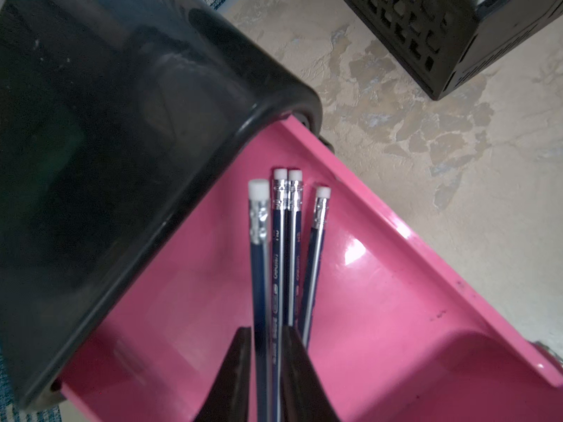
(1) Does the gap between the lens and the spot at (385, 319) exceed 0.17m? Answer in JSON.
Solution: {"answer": false}
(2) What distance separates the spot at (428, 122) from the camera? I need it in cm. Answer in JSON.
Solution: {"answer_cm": 22.0}
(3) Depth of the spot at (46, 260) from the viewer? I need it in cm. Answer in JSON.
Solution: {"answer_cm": 9.9}
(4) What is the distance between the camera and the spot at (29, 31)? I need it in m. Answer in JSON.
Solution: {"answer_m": 0.120}
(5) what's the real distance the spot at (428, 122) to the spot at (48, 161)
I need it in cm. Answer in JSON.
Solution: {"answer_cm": 27.4}
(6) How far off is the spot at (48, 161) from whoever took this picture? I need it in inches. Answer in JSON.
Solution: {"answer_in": 4.1}
